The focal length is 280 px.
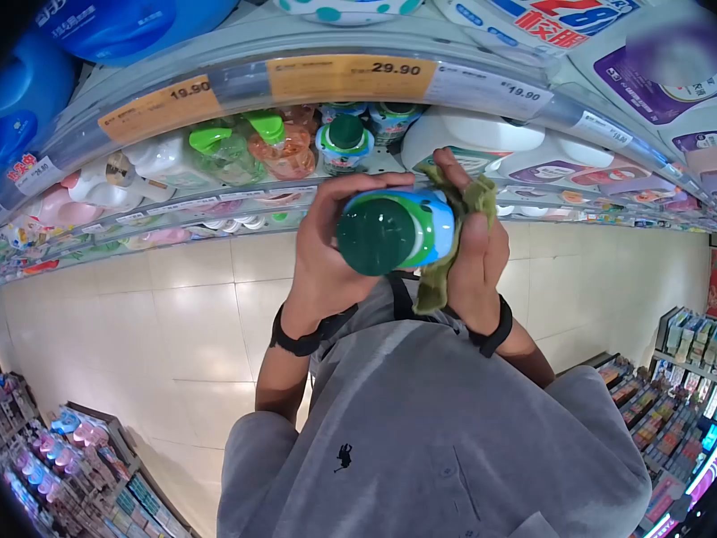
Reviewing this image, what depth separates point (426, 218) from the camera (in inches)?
6.44

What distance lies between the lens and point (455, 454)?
186 millimetres

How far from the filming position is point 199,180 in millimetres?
396

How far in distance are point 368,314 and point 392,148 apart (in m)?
0.31

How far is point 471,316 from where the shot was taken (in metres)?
0.25

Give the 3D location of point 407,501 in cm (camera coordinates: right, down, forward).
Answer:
(3.5, 18.0, 15.4)

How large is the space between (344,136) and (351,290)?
223 mm

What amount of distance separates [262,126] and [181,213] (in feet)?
2.39

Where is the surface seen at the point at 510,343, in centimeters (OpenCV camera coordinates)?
(18.8, 9.3, 29.5)

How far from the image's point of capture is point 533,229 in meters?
1.64

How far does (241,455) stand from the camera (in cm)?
22.3

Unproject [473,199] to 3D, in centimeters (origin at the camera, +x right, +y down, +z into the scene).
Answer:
(8.5, -5.3, 18.9)

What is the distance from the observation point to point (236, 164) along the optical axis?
1.202ft

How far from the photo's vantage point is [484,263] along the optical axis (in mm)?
205

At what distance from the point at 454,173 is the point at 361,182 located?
0.07 metres

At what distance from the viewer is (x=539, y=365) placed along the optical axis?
11.87 inches
